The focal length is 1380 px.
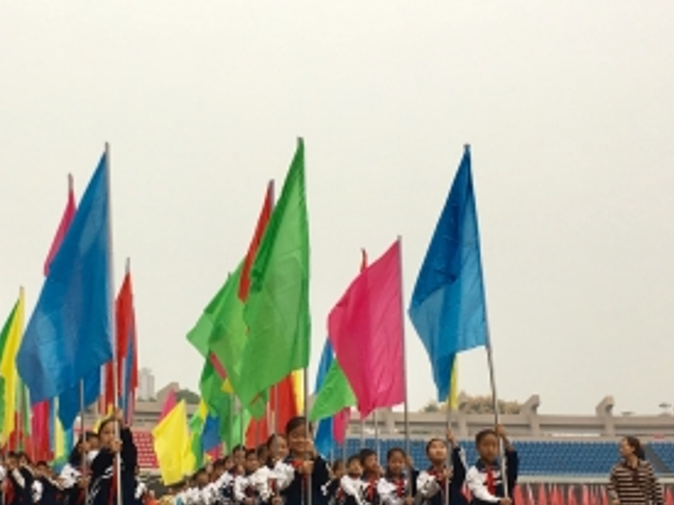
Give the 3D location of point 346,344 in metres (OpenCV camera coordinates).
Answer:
(0.12, 1.18, 17.78)

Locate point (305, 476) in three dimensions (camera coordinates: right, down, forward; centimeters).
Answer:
(-30, 213, 1304)

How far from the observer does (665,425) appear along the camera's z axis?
259 ft

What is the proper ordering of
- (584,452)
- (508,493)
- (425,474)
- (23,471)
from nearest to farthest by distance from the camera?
1. (508,493)
2. (425,474)
3. (23,471)
4. (584,452)

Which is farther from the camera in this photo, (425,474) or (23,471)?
(23,471)

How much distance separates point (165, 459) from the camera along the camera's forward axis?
36.8 metres

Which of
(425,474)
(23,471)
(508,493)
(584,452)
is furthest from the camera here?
(584,452)

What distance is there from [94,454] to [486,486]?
147 inches

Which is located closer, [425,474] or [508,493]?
[508,493]

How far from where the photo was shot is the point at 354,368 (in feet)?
56.6

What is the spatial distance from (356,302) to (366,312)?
20cm

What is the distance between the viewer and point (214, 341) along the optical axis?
788 inches

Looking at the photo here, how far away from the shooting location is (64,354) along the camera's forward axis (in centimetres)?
1364

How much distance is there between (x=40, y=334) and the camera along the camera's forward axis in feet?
45.2

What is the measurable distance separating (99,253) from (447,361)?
12.6 feet

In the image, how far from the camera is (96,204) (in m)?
13.8

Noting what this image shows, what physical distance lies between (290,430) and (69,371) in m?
2.34

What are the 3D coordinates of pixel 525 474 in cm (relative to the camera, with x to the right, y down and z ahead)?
(928, 1098, 6881)

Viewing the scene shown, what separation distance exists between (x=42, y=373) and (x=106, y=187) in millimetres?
1989

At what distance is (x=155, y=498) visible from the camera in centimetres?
5205

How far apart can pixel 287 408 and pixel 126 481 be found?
25.9 ft

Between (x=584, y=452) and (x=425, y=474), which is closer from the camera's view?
(x=425, y=474)

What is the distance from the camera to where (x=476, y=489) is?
13.2 metres
